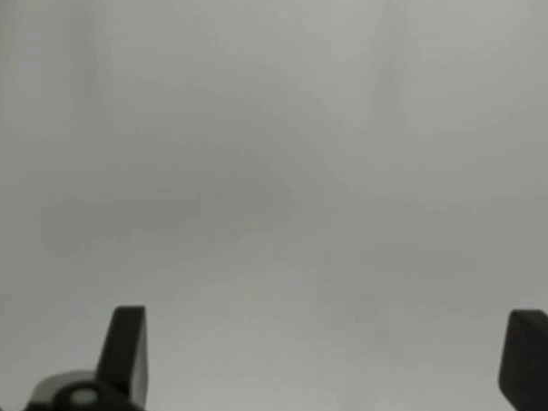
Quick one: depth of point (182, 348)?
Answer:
24.2 cm
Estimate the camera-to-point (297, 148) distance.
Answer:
23.0 cm
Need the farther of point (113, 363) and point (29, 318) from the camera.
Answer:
point (29, 318)
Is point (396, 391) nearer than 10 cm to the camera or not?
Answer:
nope
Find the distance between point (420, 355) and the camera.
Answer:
24.9 cm
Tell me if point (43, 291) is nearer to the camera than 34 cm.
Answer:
yep
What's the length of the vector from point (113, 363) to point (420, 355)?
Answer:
15.2 cm
